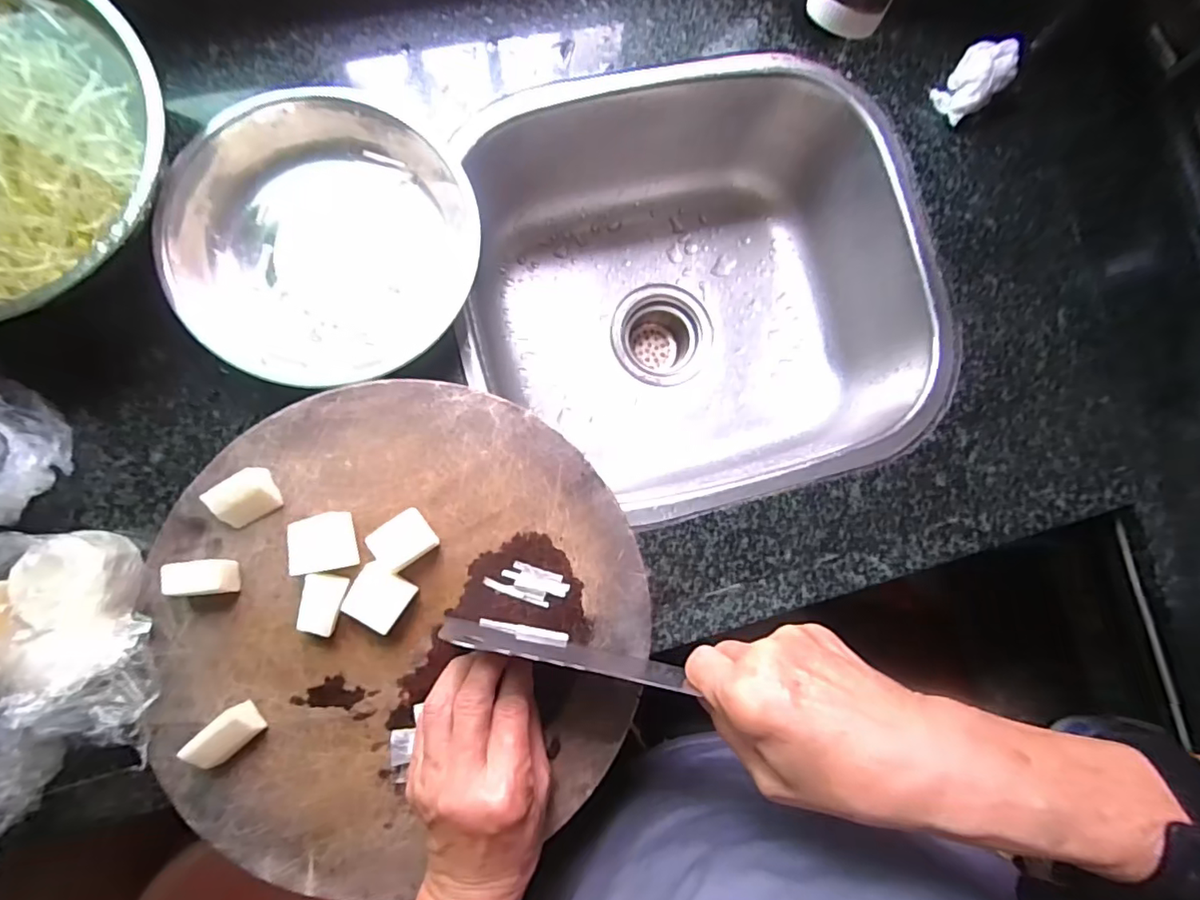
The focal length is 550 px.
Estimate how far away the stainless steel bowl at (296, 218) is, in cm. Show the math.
Edge pixels: (151, 236), (480, 236)
Physical size ≈ 23.2 cm
Size in the image = 480 − 151 = 329 px
Depth = focal length × physical size ÷ size in the image = 550 × 23.2 ÷ 329 = 38.8 cm
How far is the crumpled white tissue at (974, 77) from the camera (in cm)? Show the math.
Edge pixels: (938, 112), (1017, 39)
Physical size ≈ 8.9 cm
Size in the image = √((1017 − 938)² + (112 − 39)²) = 108 px
Depth = focal length × physical size ÷ size in the image = 550 × 8.9 ÷ 108 = 45.3 cm
